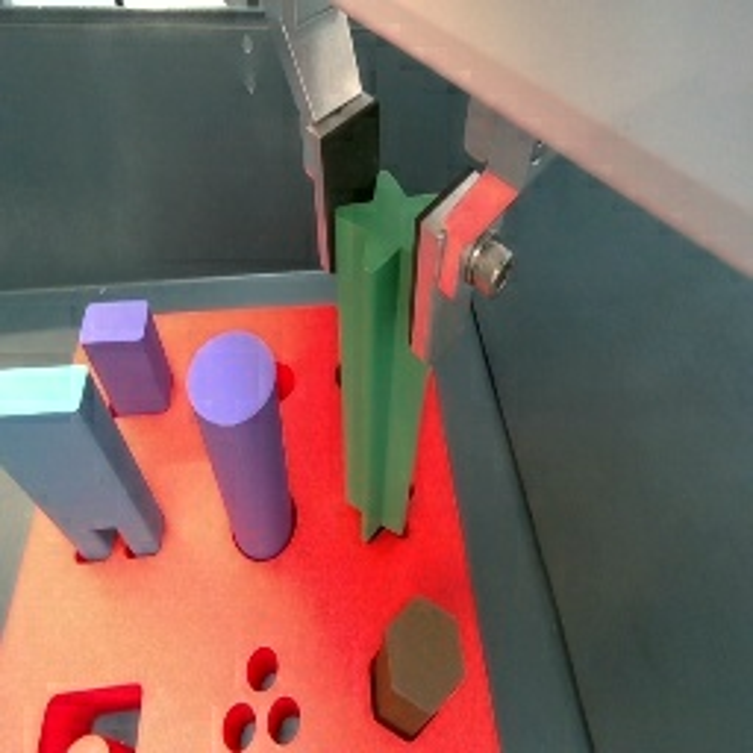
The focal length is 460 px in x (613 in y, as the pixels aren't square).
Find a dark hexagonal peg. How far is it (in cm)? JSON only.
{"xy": [416, 669], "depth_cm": 17.7}
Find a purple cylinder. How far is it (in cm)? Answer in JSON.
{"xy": [230, 377], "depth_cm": 17.0}
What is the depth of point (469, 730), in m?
0.212
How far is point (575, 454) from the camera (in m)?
0.300
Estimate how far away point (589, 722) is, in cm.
25.3
